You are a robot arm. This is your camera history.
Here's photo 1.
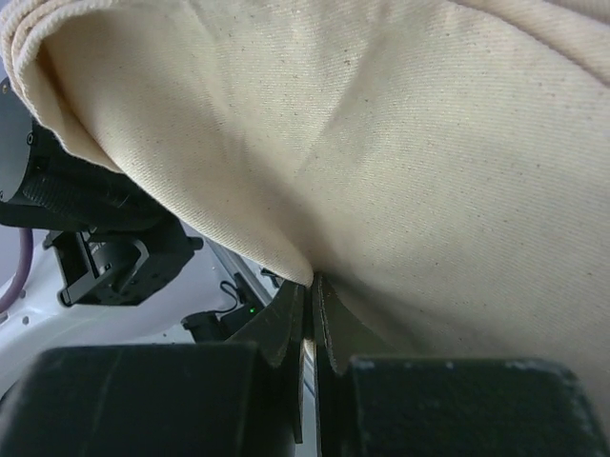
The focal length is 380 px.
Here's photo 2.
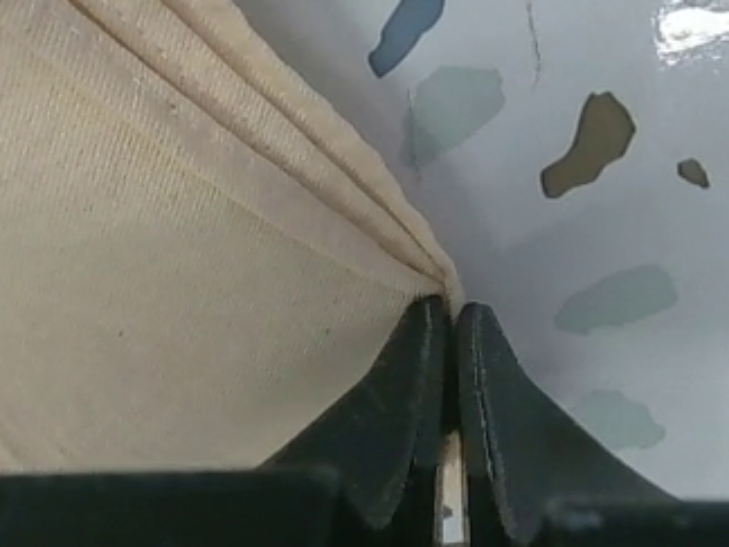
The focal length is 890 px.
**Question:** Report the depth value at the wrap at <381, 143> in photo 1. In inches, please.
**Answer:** about 4.3 inches

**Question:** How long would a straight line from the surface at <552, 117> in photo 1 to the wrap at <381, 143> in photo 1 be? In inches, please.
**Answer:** about 1.7 inches

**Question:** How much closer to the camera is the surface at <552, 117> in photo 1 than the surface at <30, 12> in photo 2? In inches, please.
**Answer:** 1.4 inches

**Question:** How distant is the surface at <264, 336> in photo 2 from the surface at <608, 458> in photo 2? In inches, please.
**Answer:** about 3.2 inches

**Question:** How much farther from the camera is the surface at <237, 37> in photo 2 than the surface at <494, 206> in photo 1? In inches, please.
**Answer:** 1.2 inches

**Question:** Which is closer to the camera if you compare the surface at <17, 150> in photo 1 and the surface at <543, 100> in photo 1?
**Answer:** the surface at <543, 100> in photo 1

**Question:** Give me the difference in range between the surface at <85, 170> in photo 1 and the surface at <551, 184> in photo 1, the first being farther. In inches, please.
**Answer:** about 2.9 inches

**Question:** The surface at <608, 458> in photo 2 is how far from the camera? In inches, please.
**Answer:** about 3.2 inches

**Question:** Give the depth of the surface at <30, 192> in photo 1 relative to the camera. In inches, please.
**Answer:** about 6.0 inches

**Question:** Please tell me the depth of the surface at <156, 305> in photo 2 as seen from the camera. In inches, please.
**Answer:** about 5.8 inches

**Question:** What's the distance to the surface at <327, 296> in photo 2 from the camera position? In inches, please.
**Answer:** about 5.8 inches

